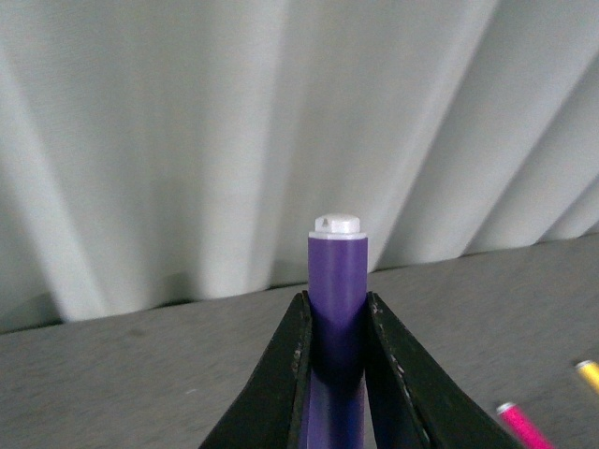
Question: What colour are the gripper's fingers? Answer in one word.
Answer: Black

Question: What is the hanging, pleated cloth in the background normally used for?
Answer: Covering a window or dividing a space

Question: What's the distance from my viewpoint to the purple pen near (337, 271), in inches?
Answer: 3.5

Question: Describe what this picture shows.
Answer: A black gripper holds an upright purple pen-like object with a white tip above a dark grey surface, with pink and yellow objects at the right and a pale pleated curtain behind.

